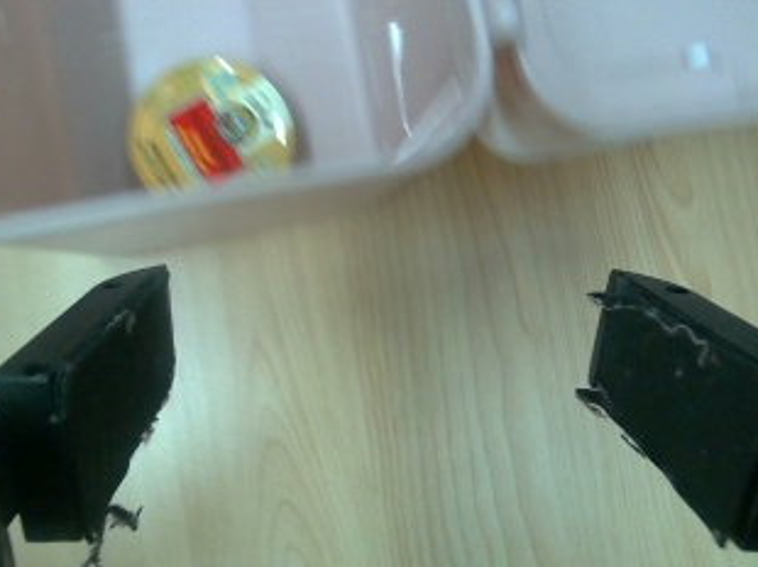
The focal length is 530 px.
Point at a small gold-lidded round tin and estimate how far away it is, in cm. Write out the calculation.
Location: (209, 123)
Edge pixels: (128, 138), (287, 107)
Size in pixels = √((287 - 128)² + (138 - 107)²) = 162 px
True size ≈ 7.4 cm
Depth = focal length · true size / size in pixels = 530 · 7.4 / 162 = 24.2 cm
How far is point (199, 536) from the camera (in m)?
0.247
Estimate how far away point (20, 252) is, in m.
0.246
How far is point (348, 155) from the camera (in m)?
0.253
